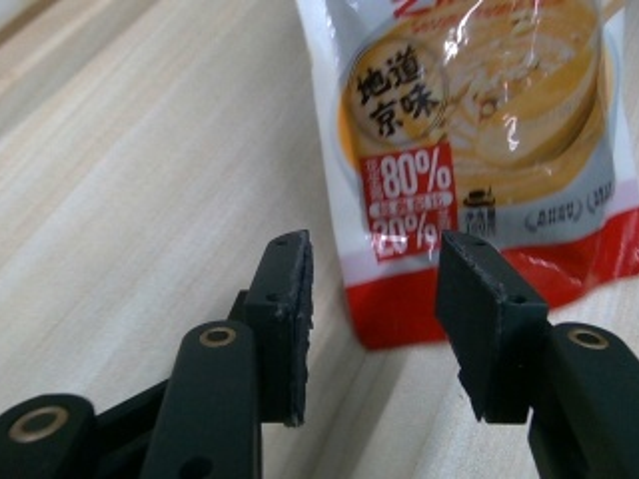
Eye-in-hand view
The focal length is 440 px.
Prompt: What's the z-distance of the soft plastic pouch at <472, 150> from the camera? A rough figure will do. Write numbers in words.
Response: Twelve centimetres.

Prompt: Is pixel <454, 232> farther from the camera than pixel <452, 388>, or is it the other way around?
Response: Pixel <452, 388>.

Prompt: Pixel <562, 414> or pixel <348, 202>: which one is nearer the camera?
Response: Pixel <562, 414>.

Prompt: Tell me the distance between the camera and pixel <610, 298>. A rough figure will do. Write numbers in words.
Response: Thirteen centimetres.

Prompt: I want to know how far pixel <82, 270> is from the camera. A rough figure will do. Write numbers in words.
Response: Thirteen centimetres.

Prompt: Range to pixel <512, 66>? A rough figure will do. Write numbers in words.
Response: Eleven centimetres.

Prompt: If you measured straight from the soft plastic pouch at <472, 150> to pixel <82, 270> with a ruler, what would you get? A rough figure will do. Write numbers in words.
Response: Twelve centimetres.

Prompt: Between pixel <512, 66> and pixel <454, 232>, what's the distance? A rough figure will do. Write numbers in words.
Response: Five centimetres.

